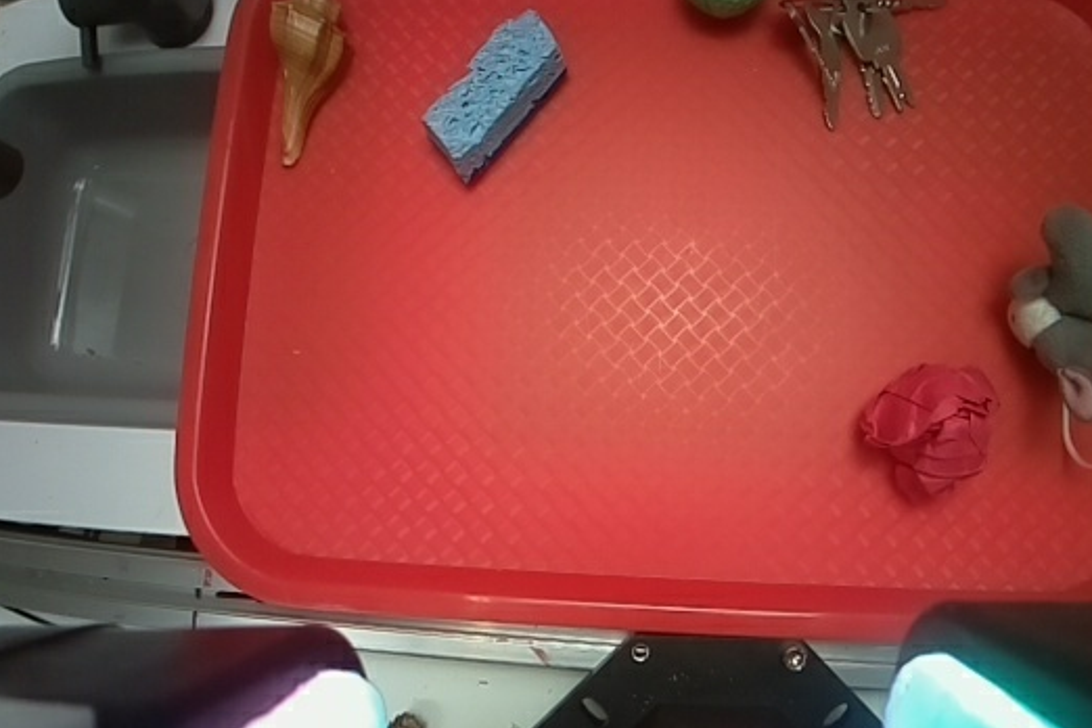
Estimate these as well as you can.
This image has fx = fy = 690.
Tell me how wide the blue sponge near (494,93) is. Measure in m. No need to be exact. roughly 0.03 m
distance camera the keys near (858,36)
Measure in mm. roughly 289 mm
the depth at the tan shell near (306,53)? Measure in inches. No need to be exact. roughly 11 in
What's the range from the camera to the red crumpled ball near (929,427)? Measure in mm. roughly 255 mm
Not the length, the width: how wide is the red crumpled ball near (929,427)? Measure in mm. roughly 48 mm
